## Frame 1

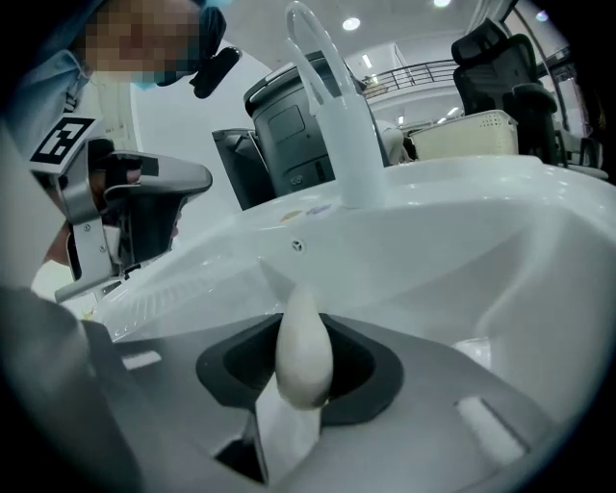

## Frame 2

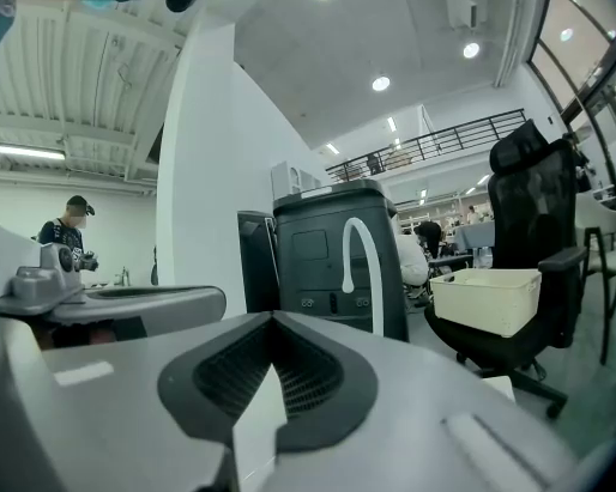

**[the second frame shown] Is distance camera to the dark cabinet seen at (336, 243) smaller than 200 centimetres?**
yep

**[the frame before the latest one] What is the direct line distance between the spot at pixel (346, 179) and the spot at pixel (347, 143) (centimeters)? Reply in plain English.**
Straight-line distance, the spot at pixel (346, 179) to the spot at pixel (347, 143): 3.7 centimetres.

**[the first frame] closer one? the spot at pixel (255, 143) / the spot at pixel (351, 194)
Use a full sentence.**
Of the two, the spot at pixel (255, 143) and the spot at pixel (351, 194), the one nearest the camera is the spot at pixel (351, 194).

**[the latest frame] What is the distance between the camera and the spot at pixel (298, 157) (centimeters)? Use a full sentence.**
The camera depth at the spot at pixel (298, 157) is 264.8 centimetres.

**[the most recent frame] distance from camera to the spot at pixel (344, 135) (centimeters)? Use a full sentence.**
The distance from the camera to the spot at pixel (344, 135) is 548.5 centimetres.

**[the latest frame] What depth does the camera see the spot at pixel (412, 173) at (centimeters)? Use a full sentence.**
Relative to the camera, the spot at pixel (412, 173) sits at a depth of 455.5 centimetres.

